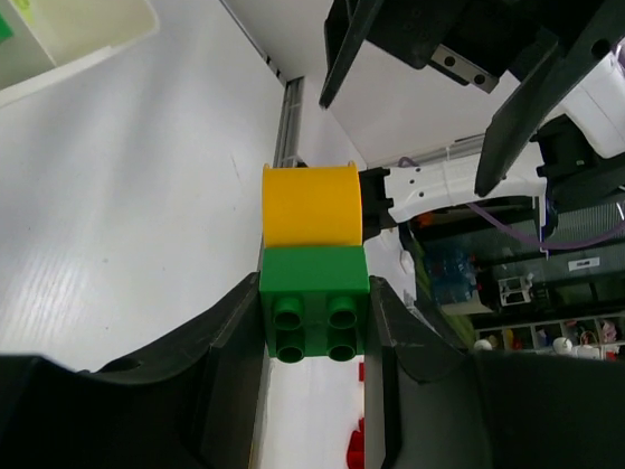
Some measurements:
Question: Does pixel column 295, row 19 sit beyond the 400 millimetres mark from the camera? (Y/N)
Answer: Y

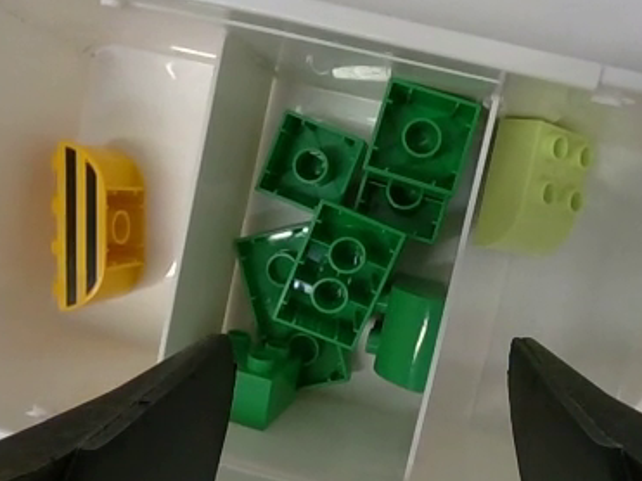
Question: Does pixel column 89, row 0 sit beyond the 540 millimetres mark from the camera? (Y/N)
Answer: N

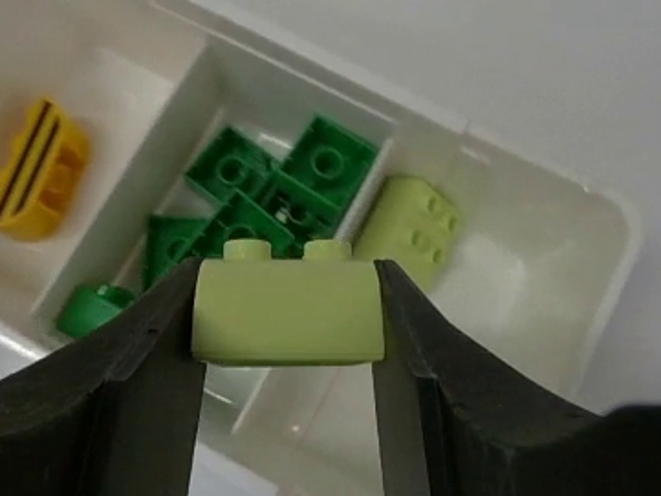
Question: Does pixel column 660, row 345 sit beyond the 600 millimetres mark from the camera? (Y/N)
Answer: N

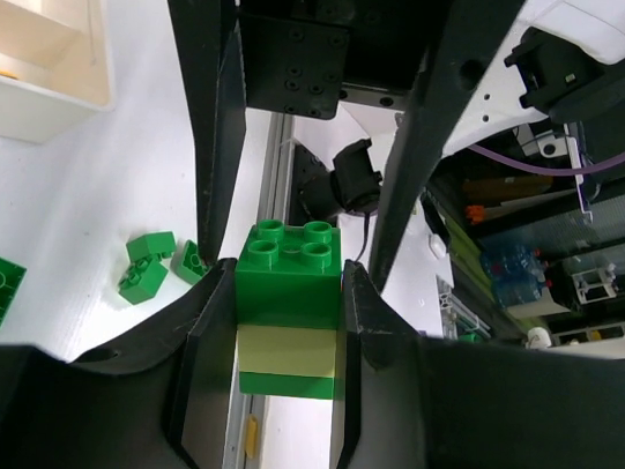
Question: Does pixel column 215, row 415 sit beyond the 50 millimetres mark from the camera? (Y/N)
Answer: Y

